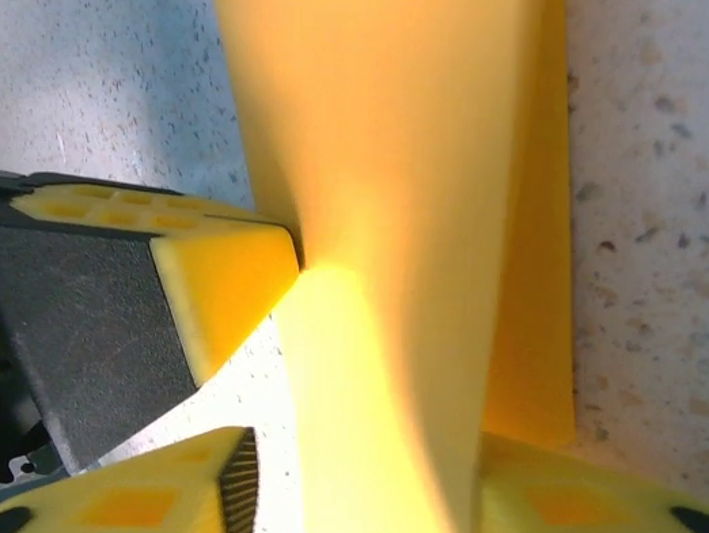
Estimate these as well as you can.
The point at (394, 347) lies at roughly 11.6 centimeters from the camera.
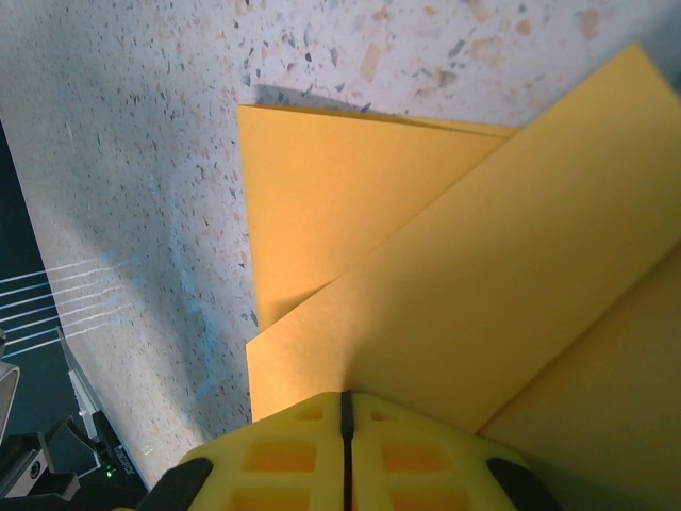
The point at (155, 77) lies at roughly 12.9 centimeters from the camera.
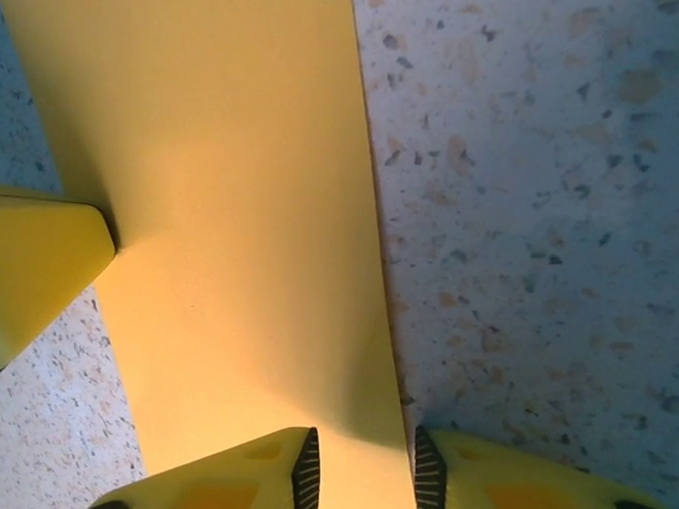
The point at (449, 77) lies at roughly 7.0 centimeters from the camera.
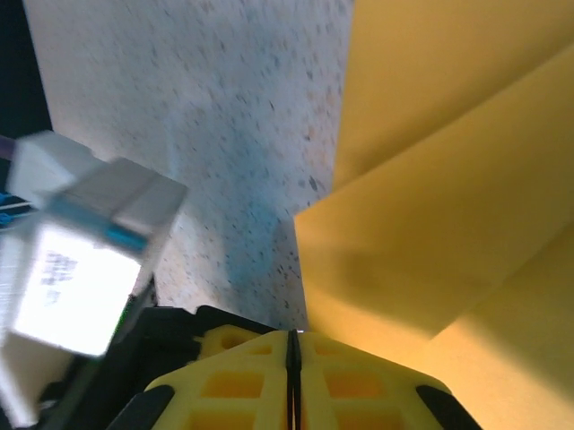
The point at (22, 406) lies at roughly 10.5 centimeters from the camera.
